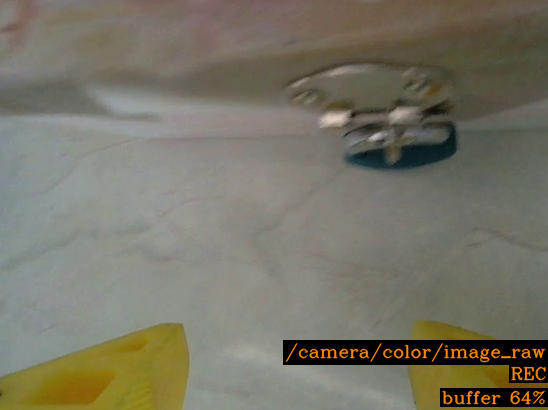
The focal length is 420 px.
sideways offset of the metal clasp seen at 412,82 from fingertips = Right: 1.8 cm
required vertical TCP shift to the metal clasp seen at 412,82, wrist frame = Up: 5.9 cm
